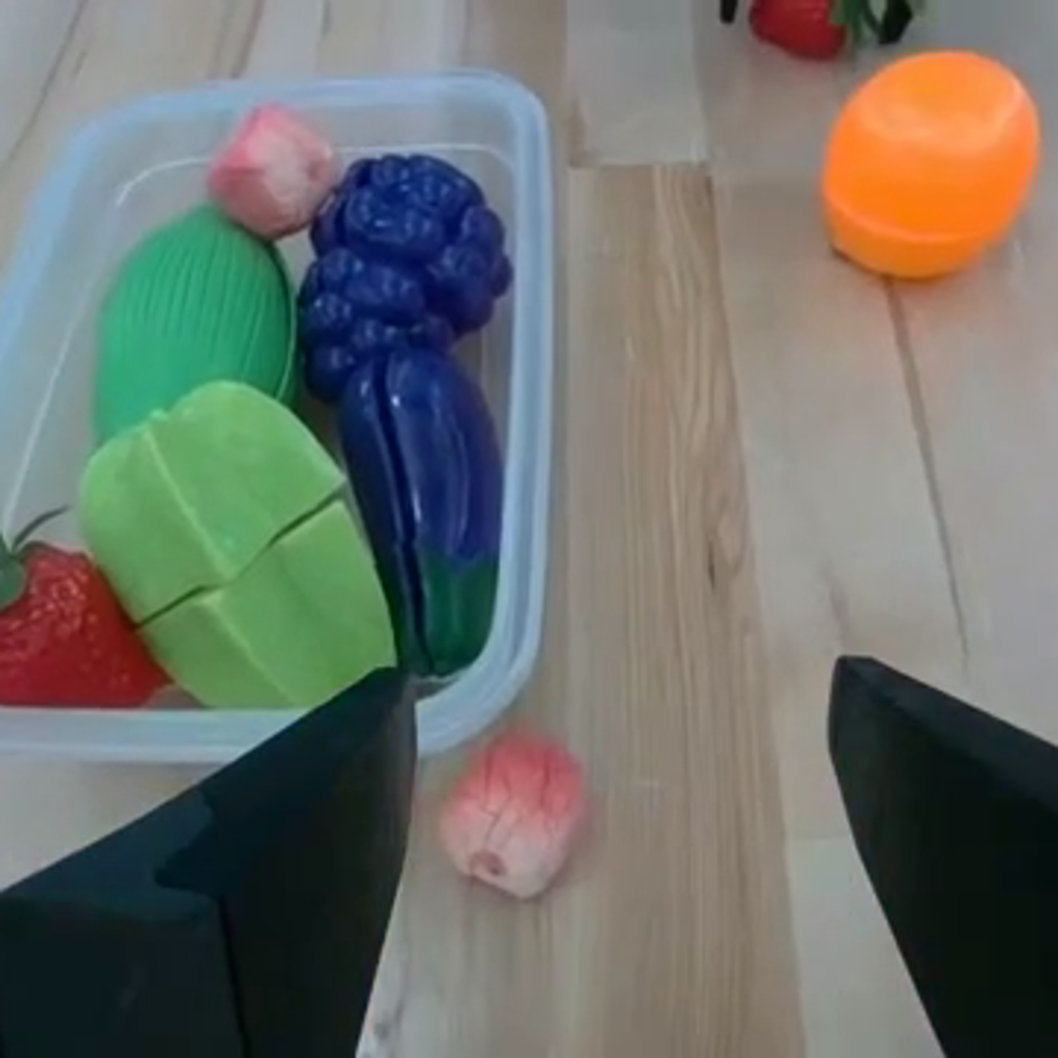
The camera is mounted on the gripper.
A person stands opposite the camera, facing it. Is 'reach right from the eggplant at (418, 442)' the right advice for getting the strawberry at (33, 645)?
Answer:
Yes
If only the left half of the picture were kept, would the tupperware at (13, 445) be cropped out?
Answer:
No
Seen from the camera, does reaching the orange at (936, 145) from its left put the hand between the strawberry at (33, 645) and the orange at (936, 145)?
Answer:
Yes
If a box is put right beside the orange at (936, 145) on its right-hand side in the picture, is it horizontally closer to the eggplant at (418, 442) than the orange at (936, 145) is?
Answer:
No
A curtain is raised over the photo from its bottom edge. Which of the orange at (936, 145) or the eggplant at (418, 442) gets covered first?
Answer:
The eggplant
